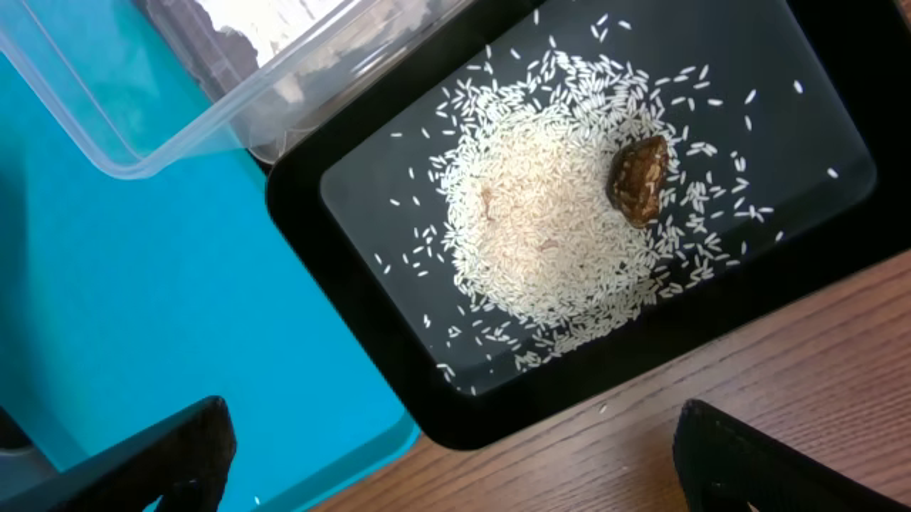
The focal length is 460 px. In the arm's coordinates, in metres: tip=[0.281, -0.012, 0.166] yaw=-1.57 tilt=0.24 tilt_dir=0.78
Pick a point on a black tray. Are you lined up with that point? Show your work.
Black tray: pixel (466, 420)
Spot straight below the gripper: (506, 240)
Offset right in the image ~ -0.019 m
Offset up in the image ~ -0.108 m
Image right, in the arm's axes = (cos(yaw), sin(yaw)) = (cos(-1.57), sin(-1.57)) = (0.001, -1.000)
Image up, in the arm's axes = (-sin(yaw), cos(yaw)) = (1.000, 0.001)
Move = offset right * image right + offset up * image up = -0.019 * (0.001, -1.000) + (-0.108) * (1.000, 0.001) = (-0.108, 0.019) m
Target = tip + move = (0.281, -0.012) + (-0.108, 0.019) = (0.173, 0.007) m
Distance to move = sqrt((-0.108)**2 + 0.019**2) = 0.110 m
Lined up (within 0.02 m)? 0.110 >= 0.02, so no
